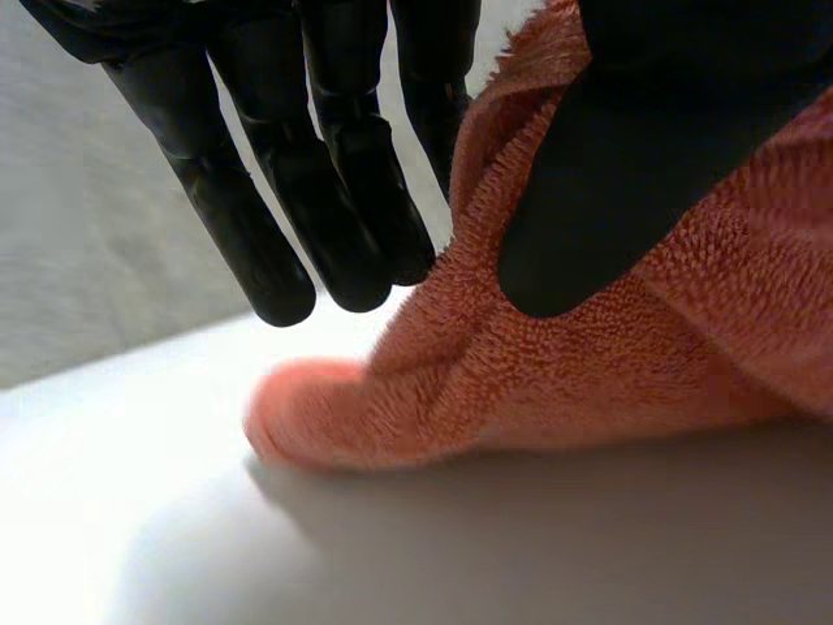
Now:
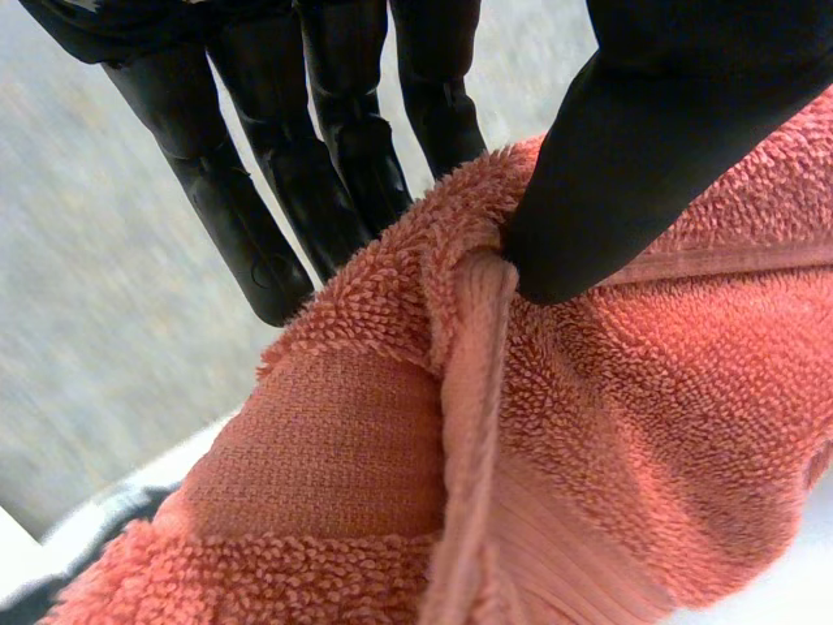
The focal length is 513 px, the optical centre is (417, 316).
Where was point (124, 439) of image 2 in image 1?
out of view
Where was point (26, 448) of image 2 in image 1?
out of view
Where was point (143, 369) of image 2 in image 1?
out of view
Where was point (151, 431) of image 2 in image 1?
out of view
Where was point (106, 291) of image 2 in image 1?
out of view
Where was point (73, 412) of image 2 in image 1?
out of view
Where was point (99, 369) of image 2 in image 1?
out of view
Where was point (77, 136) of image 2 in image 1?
out of view
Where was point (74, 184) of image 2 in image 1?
out of view
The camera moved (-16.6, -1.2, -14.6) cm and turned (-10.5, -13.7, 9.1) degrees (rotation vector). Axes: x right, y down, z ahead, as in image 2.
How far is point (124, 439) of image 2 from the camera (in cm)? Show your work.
Same point in image 1: out of view, so can't triangulate
Estimated depth: about 64.7 cm
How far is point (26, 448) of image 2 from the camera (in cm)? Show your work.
Same point in image 1: out of view, so can't triangulate
Estimated depth: about 60.3 cm
